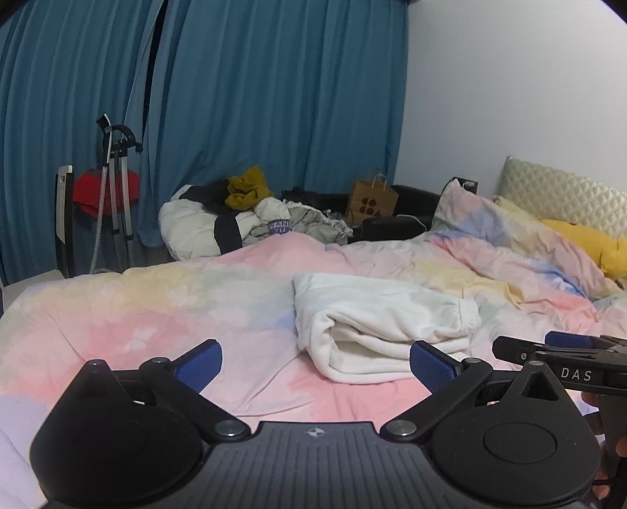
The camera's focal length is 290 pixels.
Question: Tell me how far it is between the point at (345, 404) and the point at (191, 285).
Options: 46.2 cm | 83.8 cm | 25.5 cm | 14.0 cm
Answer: 46.2 cm

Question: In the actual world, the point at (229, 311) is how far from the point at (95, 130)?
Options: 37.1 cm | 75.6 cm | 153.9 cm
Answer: 153.9 cm

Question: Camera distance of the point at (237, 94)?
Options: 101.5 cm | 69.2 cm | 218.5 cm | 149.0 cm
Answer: 149.0 cm

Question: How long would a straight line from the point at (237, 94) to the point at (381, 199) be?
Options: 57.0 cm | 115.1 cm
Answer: 115.1 cm

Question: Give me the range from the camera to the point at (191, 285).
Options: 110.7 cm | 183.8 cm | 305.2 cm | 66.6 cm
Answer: 66.6 cm

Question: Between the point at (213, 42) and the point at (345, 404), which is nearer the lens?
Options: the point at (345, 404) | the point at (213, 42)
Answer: the point at (345, 404)

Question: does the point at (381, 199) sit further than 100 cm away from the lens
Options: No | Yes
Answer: Yes

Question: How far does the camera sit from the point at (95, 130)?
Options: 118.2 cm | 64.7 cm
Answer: 118.2 cm

